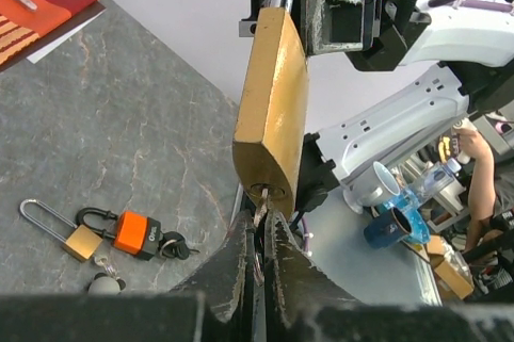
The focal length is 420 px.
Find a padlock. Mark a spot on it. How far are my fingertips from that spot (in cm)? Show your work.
Where the fingertips would meet: pixel (261, 218), depth ≈ 14.9 cm
Padlock: pixel (83, 242), depth ≈ 39.5 cm
Forward = object depth - fingertip depth = 39.5 - 14.9 = 24.6 cm
Right of the fingertips ≈ -17.2 cm
Down from the fingertips ≈ 5.4 cm
Distance = sqrt(forward^2 + right^2 + down^2) = sqrt(24.6^2 + (-17.2)^2 + 5.4^2) = 30.5 cm
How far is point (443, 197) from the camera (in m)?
1.42
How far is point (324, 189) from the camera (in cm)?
55.9
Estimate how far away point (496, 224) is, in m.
3.52
